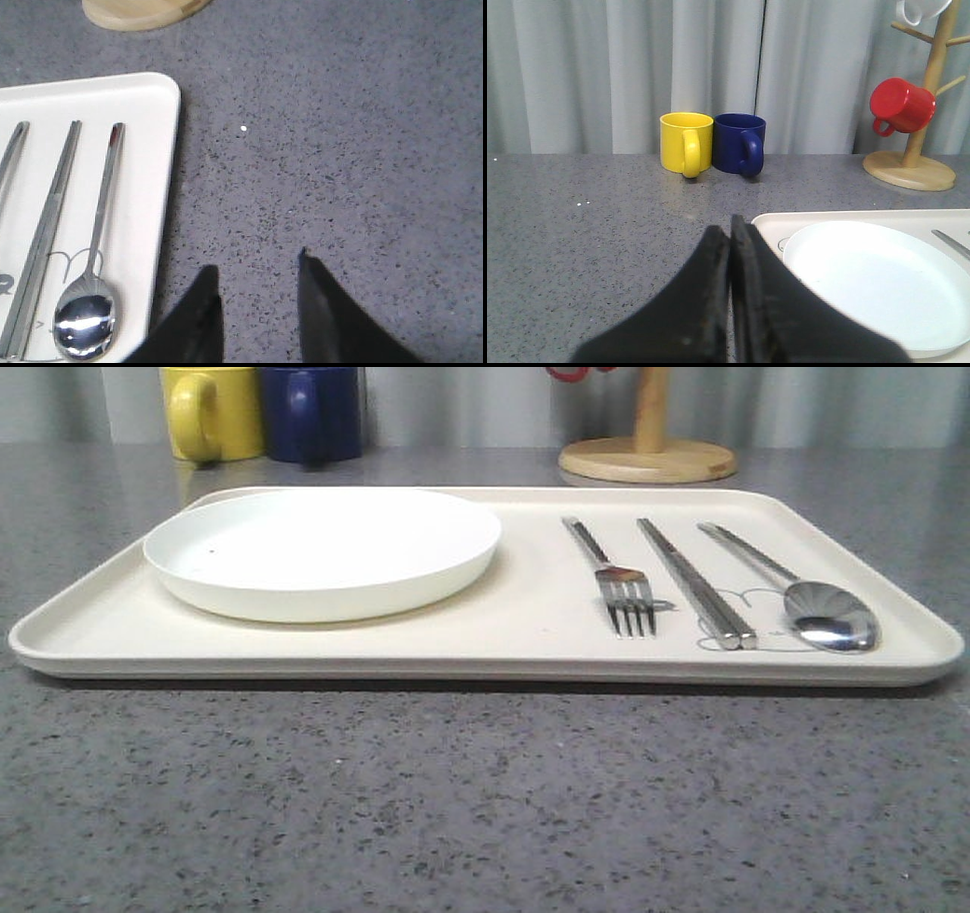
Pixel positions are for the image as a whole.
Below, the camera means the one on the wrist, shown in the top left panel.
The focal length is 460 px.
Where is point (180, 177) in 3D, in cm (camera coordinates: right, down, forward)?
(-4.4, -0.3, 33.1)

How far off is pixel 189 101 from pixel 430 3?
234 mm

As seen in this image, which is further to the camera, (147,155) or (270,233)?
(147,155)

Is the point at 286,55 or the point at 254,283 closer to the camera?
the point at 254,283

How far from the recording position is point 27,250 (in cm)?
31.3

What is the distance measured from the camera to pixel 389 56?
37.4 cm

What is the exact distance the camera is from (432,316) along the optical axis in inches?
9.68

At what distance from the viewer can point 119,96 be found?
39.1 cm

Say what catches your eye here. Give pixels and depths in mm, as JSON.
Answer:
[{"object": "chopsticks", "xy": [42, 235], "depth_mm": 314}]

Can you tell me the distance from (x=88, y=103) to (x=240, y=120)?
0.437 feet

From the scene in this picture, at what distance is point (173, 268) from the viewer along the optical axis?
0.947ft

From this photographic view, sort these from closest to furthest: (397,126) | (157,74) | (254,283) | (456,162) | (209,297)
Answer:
(209,297), (254,283), (456,162), (397,126), (157,74)

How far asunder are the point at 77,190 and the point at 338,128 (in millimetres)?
196

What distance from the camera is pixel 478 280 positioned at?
253 mm

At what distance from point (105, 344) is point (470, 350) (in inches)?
7.66

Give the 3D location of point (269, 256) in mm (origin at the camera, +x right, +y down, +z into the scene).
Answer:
(17, 46, 282)

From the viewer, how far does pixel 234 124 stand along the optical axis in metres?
0.355

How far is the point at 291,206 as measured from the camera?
301 mm
